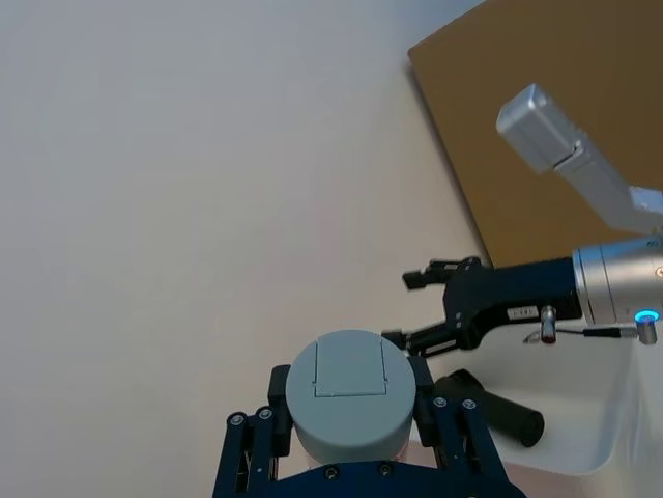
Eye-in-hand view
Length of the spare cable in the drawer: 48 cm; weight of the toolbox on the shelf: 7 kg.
Query: Estimate depth: the brown board seen at (x=518, y=208). Report lengths in centimetres.
Result: Maybe 84.1 cm.
Query: Range to pixel (x=144, y=16) in centimetres?
Result: I'd estimate 47.9 cm.
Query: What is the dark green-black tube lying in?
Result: A white tray or bin
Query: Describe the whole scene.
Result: A black gripper at the bottom edge holds a round container with a pale grey lid above a pale surface. Another robot arm, silver with a black gripper and a glowing blue ring, reaches in from the right. A brown panel fills the upper right corner, and a dark cylinder lies in a white tray at the lower right.
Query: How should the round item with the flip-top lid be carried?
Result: Upright, gripped gently by its sides
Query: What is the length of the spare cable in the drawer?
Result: 48 cm
Query: What depth does the camera see pixel (x=434, y=158) at in centimetres?
Result: Its depth is about 86.9 cm.
